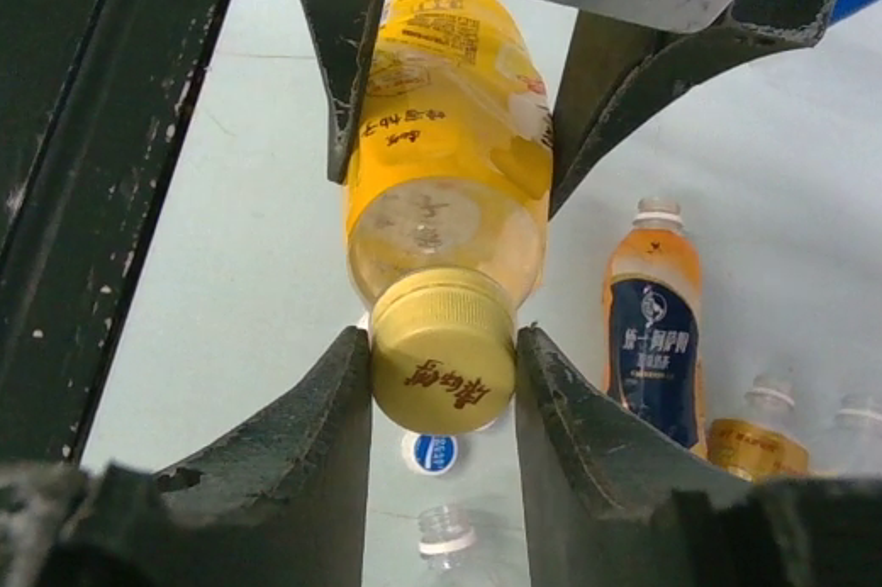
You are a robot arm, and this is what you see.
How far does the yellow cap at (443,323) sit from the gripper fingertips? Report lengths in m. 0.014 meters
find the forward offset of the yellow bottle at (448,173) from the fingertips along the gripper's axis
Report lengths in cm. 4.5 centimeters
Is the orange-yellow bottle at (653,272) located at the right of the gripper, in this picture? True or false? true
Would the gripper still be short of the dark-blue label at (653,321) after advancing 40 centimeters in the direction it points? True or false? false
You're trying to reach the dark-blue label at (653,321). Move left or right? right
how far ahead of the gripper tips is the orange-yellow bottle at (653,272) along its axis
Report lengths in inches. 7.7 inches
